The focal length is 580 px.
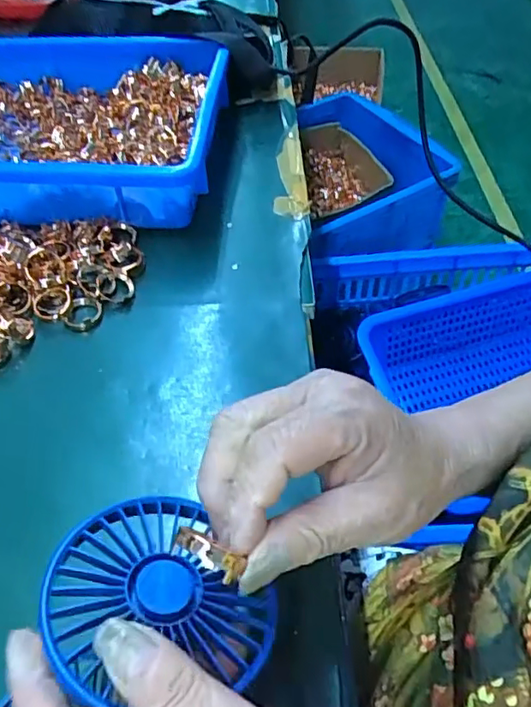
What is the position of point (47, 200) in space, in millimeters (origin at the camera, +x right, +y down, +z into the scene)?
(-167, -117, 436)

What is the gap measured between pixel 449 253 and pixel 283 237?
55.3 centimetres

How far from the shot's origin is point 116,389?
1.204ft

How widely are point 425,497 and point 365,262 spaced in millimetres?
722

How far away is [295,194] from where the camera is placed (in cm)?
48.6

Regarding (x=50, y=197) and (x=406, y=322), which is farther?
(x=406, y=322)

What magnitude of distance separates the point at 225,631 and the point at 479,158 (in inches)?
68.93

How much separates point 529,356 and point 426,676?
689 mm

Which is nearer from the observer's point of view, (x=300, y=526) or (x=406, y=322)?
(x=300, y=526)

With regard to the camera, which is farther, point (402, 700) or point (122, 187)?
point (122, 187)

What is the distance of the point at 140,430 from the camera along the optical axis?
1.146 ft

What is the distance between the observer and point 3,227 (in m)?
0.449

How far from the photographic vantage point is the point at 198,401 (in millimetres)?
362

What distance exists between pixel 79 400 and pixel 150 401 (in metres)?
0.045

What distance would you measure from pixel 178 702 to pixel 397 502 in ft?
0.336

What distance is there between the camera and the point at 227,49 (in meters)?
0.515

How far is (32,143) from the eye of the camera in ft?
1.662

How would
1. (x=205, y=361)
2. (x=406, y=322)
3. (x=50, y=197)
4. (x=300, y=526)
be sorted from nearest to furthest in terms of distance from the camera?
(x=300, y=526)
(x=205, y=361)
(x=50, y=197)
(x=406, y=322)

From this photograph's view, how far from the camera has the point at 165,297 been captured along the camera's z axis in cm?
41.5

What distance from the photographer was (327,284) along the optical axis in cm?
96.1

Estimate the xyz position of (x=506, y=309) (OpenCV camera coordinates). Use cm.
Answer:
(35.1, -6.5, 87.0)

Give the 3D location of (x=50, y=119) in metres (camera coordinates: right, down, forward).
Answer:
(-0.201, -0.220, 0.531)

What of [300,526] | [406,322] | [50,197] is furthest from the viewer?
[406,322]
